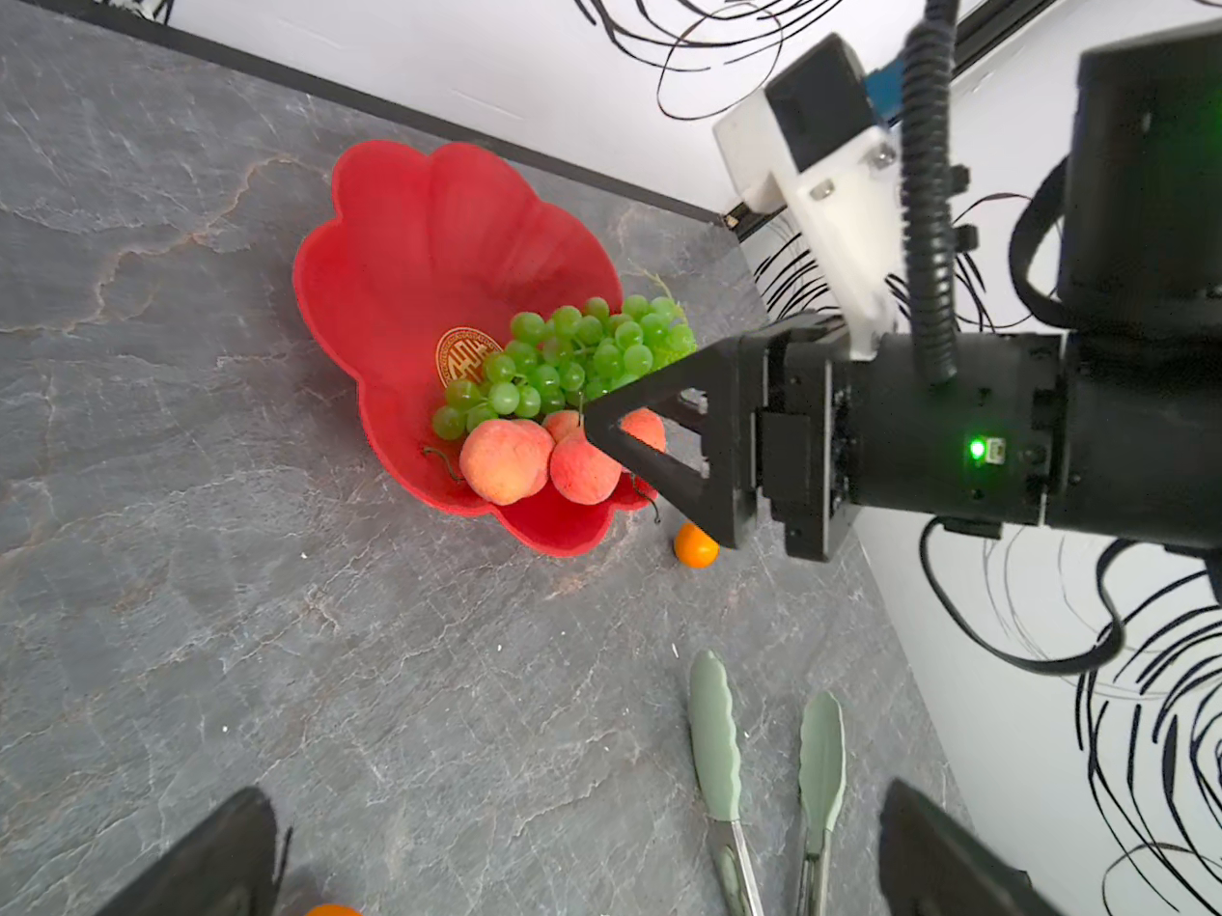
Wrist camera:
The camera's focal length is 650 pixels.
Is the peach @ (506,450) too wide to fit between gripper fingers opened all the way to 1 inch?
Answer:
yes
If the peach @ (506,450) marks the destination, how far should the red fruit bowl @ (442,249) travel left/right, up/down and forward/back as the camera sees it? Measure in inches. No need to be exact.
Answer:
2 inches right, 5 inches down, 4 inches back
